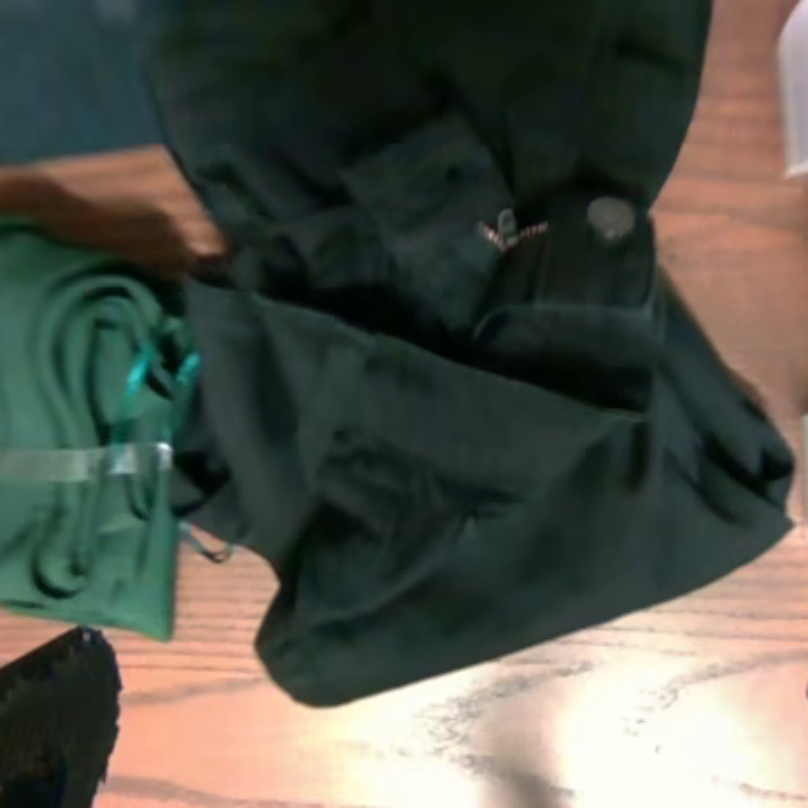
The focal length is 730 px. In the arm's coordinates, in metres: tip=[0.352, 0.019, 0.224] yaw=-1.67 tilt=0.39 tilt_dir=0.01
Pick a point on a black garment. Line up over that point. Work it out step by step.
Black garment: pixel (499, 467)
Spot straight below the gripper: (465, 468)
Error right in the picture ~ 0.012 m
Error up in the picture ~ 0.000 m
Picture right, in the arm's axes = (cos(yaw), sin(yaw)) = (cos(-1.67), sin(-1.67)) = (-0.099, -0.995)
Picture up, in the arm's axes = (-sin(yaw), cos(yaw)) = (0.995, -0.099)
Move = error right * picture right + error up * picture up = 0.012 * (-0.099, -0.995) + 0.000 * (0.995, -0.099) = (-0.001, -0.012) m
New position = tip + move = (0.352, 0.019) + (-0.001, -0.012) = (0.351, 0.007) m
Distance to move = sqrt((-0.001)**2 + (-0.012)**2) = 0.012 m
Lined up before moving (within 0.02 m)? 0.012 < 0.02, so yes
